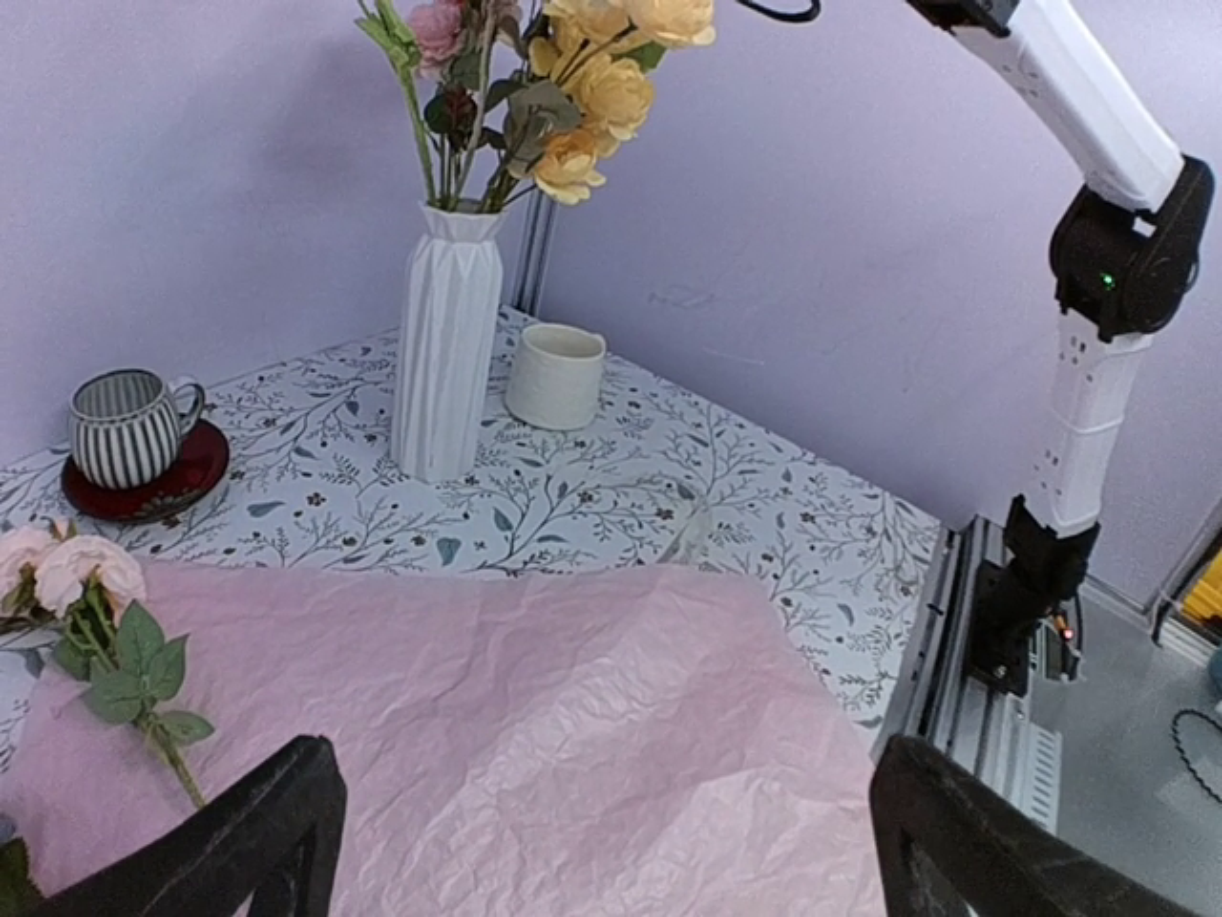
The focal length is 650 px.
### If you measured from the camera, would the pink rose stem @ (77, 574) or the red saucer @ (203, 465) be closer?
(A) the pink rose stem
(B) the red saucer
(A)

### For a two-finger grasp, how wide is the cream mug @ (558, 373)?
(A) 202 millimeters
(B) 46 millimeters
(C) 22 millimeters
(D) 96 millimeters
(D)

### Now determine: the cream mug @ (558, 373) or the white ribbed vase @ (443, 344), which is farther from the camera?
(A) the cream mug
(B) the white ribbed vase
(A)

